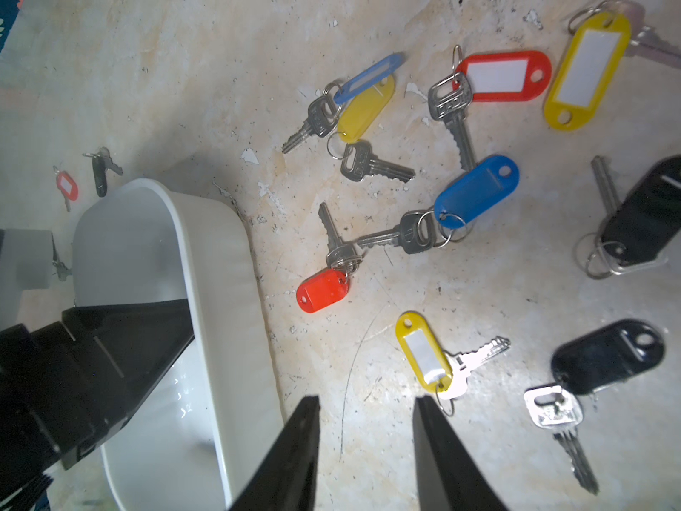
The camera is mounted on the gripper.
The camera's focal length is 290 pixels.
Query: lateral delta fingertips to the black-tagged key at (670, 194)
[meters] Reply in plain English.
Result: Approximately 0.139 meters right.
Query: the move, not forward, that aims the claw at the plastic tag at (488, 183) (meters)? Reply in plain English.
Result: Roughly 0.071 meters right and 0.049 meters up.
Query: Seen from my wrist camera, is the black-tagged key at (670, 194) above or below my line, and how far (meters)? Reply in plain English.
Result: Jog 0.052 meters up.
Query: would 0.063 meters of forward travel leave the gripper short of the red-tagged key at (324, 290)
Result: Yes.
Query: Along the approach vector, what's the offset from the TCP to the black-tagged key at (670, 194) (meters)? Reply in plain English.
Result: Approximately 0.062 meters.
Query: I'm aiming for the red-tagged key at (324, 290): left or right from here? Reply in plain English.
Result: Left for the red-tagged key at (324, 290).
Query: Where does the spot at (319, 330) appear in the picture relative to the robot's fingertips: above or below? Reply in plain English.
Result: The spot at (319, 330) appears above the robot's fingertips in the picture.
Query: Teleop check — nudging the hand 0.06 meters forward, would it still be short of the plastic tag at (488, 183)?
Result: Yes.
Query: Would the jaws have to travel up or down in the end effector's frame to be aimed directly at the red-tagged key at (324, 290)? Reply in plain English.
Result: The gripper should go down.
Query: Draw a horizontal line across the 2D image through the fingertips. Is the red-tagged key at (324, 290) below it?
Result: No.
